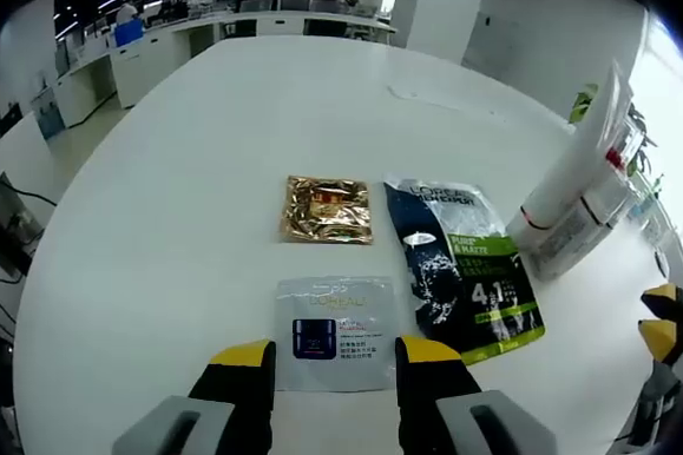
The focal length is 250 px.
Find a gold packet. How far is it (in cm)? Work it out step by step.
Location: (326, 209)
Edges: (284, 207), (369, 213)
Span in pixels = sqrt((369 - 284)^2 + (213 - 207)^2) = 85 px
Real span ≈ 6.3 cm
Distance = focal length * real span / span in pixels = 250 * 6.3 / 85 = 18.5 cm
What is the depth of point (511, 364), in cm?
11.8
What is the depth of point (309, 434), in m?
0.09
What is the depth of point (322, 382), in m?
0.11
